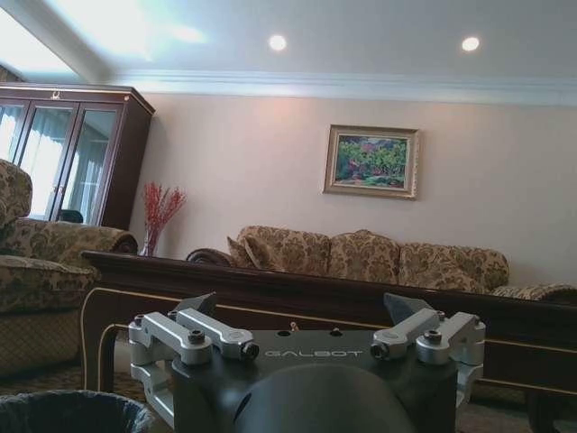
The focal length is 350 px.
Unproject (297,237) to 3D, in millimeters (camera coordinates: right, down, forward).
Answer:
(102, 148, 2768)

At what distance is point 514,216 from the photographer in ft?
9.296

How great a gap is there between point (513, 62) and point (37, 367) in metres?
3.718

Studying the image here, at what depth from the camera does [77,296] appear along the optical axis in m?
1.446

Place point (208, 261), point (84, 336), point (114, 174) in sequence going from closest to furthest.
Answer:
point (84, 336)
point (208, 261)
point (114, 174)

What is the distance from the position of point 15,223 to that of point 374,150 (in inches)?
103.43

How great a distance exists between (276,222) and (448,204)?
1459 millimetres

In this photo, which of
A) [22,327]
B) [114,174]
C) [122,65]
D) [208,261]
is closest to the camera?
[22,327]

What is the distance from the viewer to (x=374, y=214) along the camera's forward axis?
9.874 ft

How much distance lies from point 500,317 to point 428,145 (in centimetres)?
251.5

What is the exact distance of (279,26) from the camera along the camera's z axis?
2798 mm

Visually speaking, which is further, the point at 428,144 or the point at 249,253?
the point at 428,144

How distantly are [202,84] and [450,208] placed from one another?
2.615 meters

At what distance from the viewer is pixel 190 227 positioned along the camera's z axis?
3.218 metres

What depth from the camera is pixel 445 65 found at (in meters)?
3.002

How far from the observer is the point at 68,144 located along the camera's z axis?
310.5 cm

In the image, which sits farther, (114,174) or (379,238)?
(114,174)

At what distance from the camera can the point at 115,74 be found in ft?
12.194

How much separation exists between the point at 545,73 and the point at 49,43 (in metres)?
4.271

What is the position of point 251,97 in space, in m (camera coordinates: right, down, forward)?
(-0.311, -1.176, 3.428)

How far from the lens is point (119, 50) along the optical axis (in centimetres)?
336.3

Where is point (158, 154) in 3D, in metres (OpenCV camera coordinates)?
(-1.226, -0.625, 3.436)

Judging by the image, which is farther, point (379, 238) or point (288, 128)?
point (288, 128)
